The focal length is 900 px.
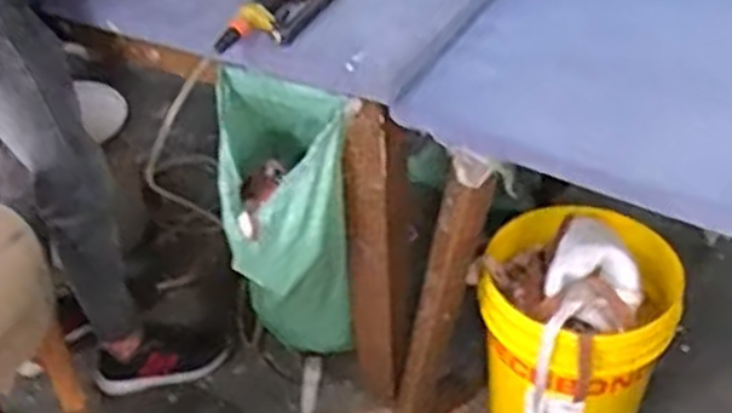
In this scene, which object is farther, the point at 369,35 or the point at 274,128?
the point at 274,128

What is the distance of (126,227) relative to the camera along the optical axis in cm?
215.9

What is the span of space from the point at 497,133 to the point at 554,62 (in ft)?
0.522

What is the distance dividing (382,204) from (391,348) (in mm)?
349

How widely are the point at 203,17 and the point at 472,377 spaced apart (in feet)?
2.957

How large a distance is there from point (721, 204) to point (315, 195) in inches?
23.23

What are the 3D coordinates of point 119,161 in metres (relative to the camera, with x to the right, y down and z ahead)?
(-0.611, -0.111, 2.207)

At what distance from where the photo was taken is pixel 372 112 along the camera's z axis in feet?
4.473

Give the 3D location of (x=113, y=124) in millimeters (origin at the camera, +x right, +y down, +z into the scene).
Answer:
(-545, -177, 1921)

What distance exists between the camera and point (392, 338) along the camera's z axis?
172.2 centimetres

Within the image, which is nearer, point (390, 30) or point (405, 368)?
point (390, 30)

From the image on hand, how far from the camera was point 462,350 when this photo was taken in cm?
187.4

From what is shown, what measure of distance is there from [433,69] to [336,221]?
31.1cm

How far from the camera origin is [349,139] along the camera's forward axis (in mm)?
1403

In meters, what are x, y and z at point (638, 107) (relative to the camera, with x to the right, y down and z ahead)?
(0.407, -0.149, 1.370)

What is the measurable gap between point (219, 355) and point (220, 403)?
15.4cm

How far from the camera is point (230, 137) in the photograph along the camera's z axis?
150.7 centimetres

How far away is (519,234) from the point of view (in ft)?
5.454

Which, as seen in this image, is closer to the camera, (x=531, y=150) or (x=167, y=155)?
(x=531, y=150)

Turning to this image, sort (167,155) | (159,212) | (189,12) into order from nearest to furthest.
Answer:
1. (189,12)
2. (159,212)
3. (167,155)

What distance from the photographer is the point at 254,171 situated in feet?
5.532

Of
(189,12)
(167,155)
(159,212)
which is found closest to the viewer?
(189,12)

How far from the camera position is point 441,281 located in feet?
4.988
